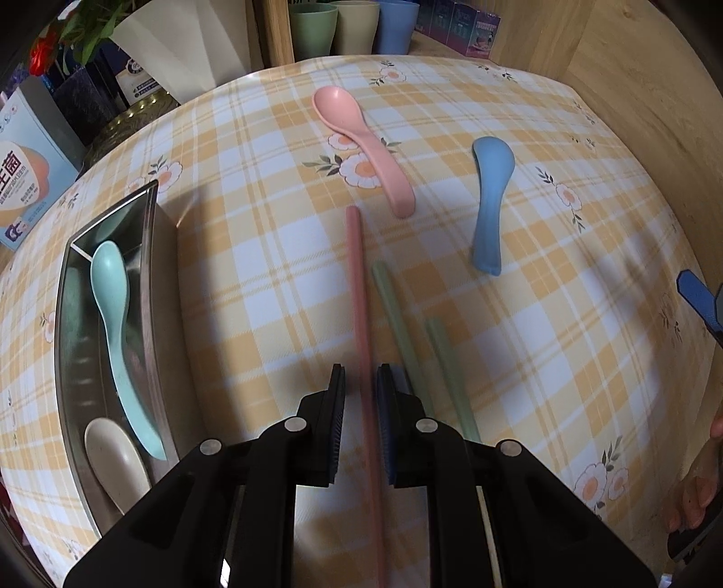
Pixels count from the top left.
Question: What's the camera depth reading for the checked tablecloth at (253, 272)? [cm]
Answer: Approx. 14.9 cm.

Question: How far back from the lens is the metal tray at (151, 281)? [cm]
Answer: Approx. 10.6 cm.

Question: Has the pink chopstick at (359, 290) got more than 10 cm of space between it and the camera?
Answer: Yes.

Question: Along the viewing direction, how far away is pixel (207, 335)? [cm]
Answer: Approx. 13.5 cm.

